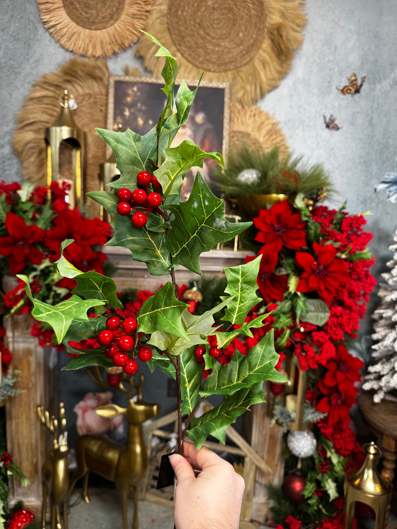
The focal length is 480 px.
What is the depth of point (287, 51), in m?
1.841
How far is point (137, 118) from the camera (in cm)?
180.7
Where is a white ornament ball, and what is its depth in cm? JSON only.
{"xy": [301, 443], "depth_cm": 169.1}
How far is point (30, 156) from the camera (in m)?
1.796
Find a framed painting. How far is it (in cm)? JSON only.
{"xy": [197, 129], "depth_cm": 183.7}
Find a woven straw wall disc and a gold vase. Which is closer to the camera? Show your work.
Woven straw wall disc: at (49, 111), depth: about 179.4 cm
Gold vase: at (260, 202), depth: about 162.3 cm
Depths: 162.3 < 179.4
Closer to the camera: gold vase
